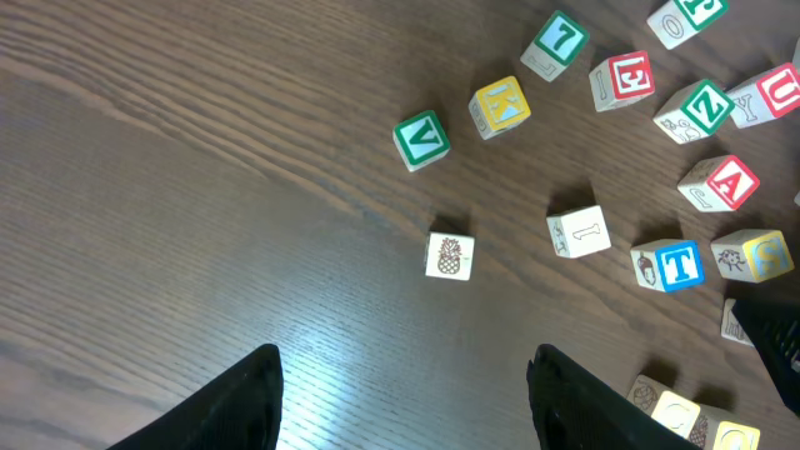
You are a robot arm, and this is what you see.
If a scanner swept across the photo starting from its left edge, which would it reach first, the red-lettered cube at (620,79) or the pineapple block at (451,248)?
a: the red-lettered cube b: the pineapple block
b
If you index the photo as a matrix with rows counted from the top, does the pineapple block at (451,248) sit in an earlier row than the red-lettered cube at (620,79)?
a: no b: yes
a
Sweeping the gripper from the image's left edge toward its right edge, which object does it meet first, the red-lettered cube at (620,79) or the pineapple block at (451,248)?
a: the red-lettered cube b: the pineapple block
b
With y measured upward from the image's bottom edge, is the y of the pineapple block at (451,248) greater than the y of the red-lettered cube at (620,79)?
a: no b: yes
a
